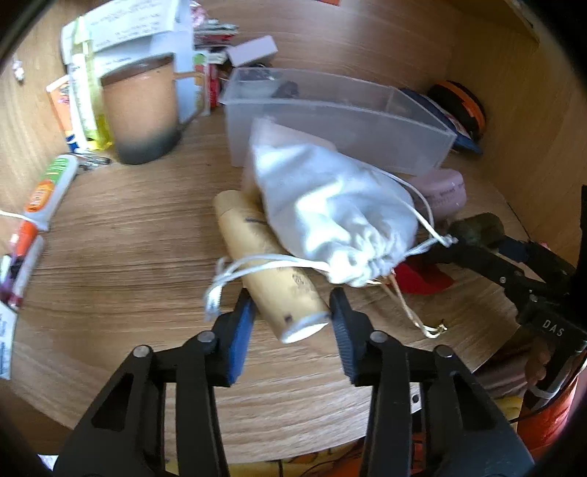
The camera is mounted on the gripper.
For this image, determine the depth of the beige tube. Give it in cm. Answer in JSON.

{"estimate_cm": 10.9}

